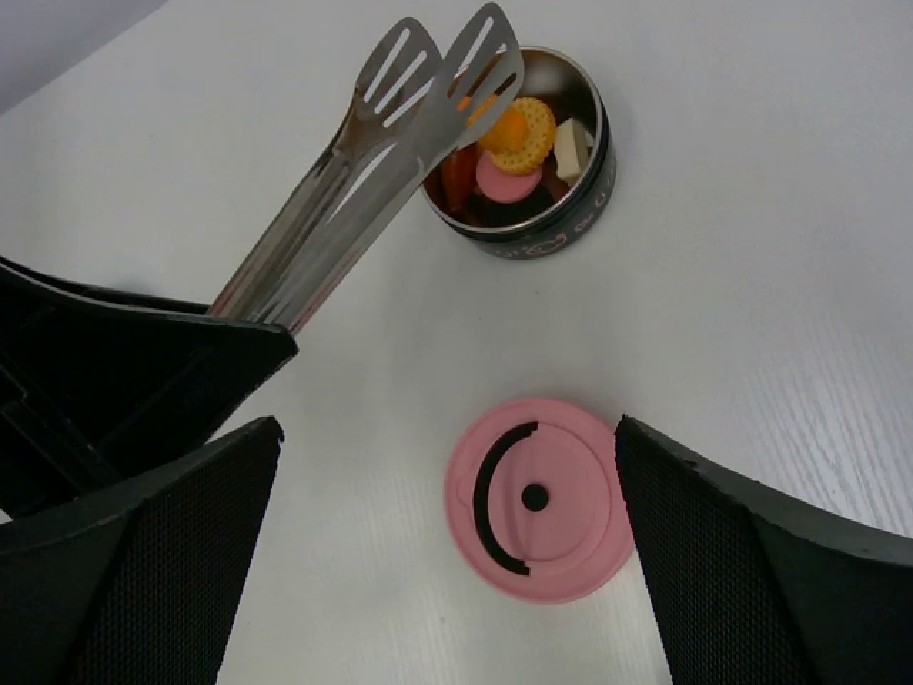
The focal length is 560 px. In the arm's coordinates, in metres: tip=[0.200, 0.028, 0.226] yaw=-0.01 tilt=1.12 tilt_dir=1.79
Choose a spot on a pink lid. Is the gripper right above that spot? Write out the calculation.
Pink lid: at (542, 500)
Spot straight below the gripper: (589, 444)
Error right in the image ≈ -0.029 m
Error up in the image ≈ -0.032 m
Image right, in the arm's axes = (cos(yaw), sin(yaw)) = (cos(-0.01), sin(-0.01)) = (1.000, -0.010)
Image up, in the arm's axes = (-sin(yaw), cos(yaw)) = (0.010, 1.000)
Move = error right × image right + error up × image up = -0.029 × (1.000, -0.010) + (-0.032) × (0.010, 1.000) = (-0.029, -0.032) m
Target = tip + move = (0.200, 0.028) + (-0.029, -0.032) = (0.171, -0.004) m
Length of the move = √((-0.029)² + (-0.032)²) = 0.043 m
Lined up (within 0.02 m)? 0.043 ≥ 0.02, so no
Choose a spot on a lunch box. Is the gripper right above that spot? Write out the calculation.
Lunch box: at (584, 193)
Spot straight below the gripper: (589, 444)
Error right in the image ≈ 0.010 m
Error up in the image ≈ 0.143 m
Image right, in the arm's axes = (cos(yaw), sin(yaw)) = (cos(-0.01), sin(-0.01)) = (1.000, -0.010)
Image up, in the arm's axes = (-sin(yaw), cos(yaw)) = (0.010, 1.000)
Move = error right × image right + error up × image up = 0.010 × (1.000, -0.010) + 0.143 × (0.010, 1.000) = (0.011, 0.143) m
Target = tip + move = (0.200, 0.028) + (0.011, 0.143) = (0.211, 0.171) m
Length of the move = √(0.011² + 0.143²) = 0.143 m
Lined up (within 0.02 m)? 0.143 ≥ 0.02, so no
